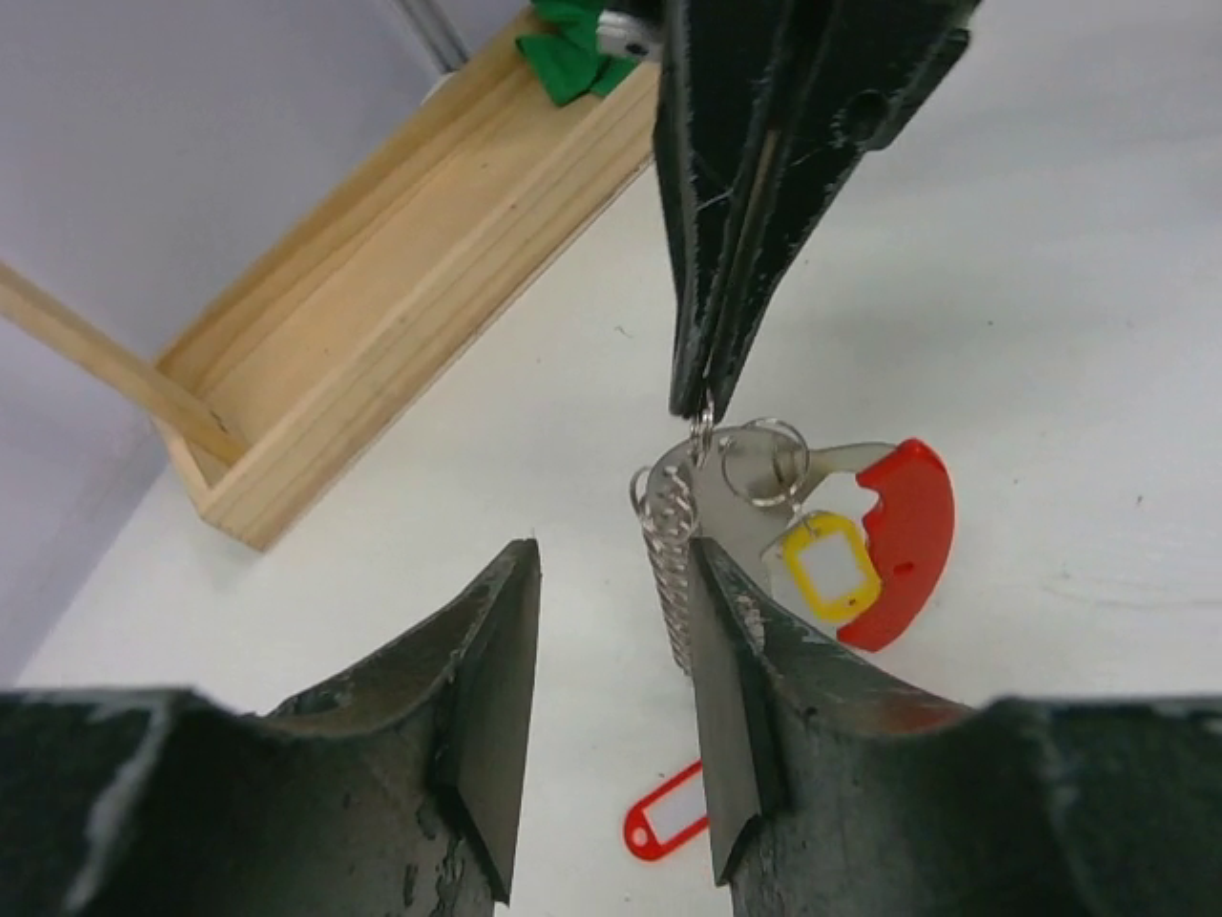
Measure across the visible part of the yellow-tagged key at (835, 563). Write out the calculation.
Real span ≈ 2.1 cm
Edge pixels: (798, 585), (864, 547)
Span in the image = √((864 - 798)² + (585 - 547)²) = 76 px
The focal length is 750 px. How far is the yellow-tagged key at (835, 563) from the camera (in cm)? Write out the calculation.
Depth = focal length × real span / span in the image = 750 × 2.1 / 76 = 20.7 cm
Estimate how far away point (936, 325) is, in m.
0.35
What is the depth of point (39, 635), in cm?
54.3
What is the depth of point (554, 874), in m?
0.29
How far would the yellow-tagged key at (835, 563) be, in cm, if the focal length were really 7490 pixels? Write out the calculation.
Depth = focal length × real span / span in the image = 7490 × 2.1 / 76 = 207.0 cm
